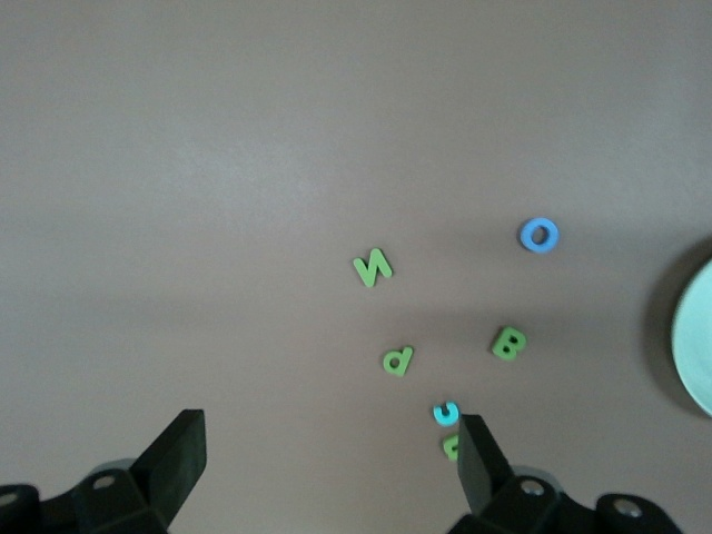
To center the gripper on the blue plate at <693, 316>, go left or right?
Right
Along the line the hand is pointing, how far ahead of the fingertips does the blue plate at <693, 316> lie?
0.247 meters
